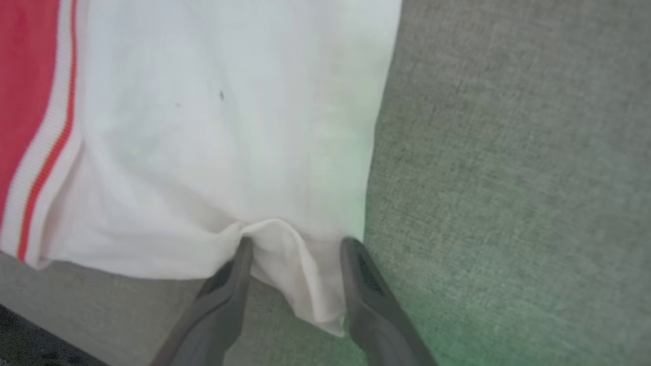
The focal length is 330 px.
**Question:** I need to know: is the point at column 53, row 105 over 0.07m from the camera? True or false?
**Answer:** True

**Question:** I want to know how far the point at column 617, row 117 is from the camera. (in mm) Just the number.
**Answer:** 92

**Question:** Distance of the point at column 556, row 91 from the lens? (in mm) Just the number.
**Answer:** 94

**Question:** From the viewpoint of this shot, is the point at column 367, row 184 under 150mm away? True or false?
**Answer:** True

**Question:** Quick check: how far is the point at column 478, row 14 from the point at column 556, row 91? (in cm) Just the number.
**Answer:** 2.9

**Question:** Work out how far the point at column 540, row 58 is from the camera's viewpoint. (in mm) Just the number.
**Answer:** 94

